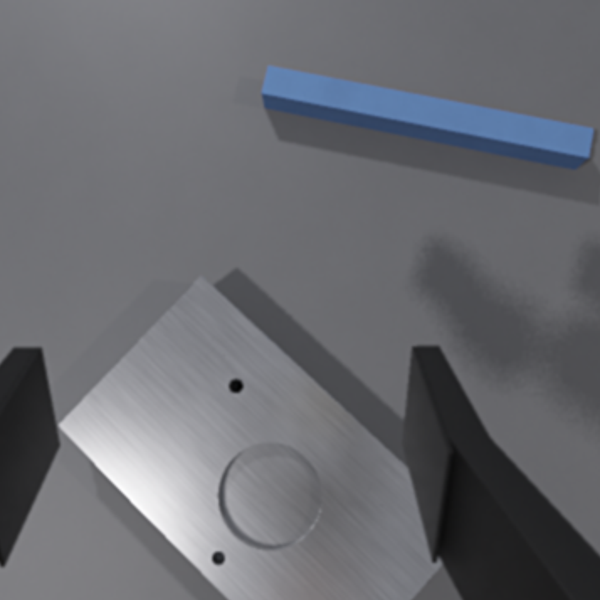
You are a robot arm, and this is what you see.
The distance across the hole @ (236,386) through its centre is 0.7 centimeters.
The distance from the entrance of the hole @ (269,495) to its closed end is 0.6 centimeters.
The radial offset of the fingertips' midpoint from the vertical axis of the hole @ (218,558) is 7.9 centimeters.
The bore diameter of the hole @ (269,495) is 4.9 centimeters.
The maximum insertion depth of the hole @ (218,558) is 0.9 centimeters.
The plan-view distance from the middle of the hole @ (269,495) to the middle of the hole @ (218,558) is 3.7 centimeters.
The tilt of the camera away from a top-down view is 9°.
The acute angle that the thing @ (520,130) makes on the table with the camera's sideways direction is 13°.
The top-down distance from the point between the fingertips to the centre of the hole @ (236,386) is 2.5 centimeters.
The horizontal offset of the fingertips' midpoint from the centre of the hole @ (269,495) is 4.5 centimeters.
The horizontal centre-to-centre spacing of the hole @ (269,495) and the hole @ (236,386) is 5.4 centimeters.
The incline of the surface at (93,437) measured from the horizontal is 0°.
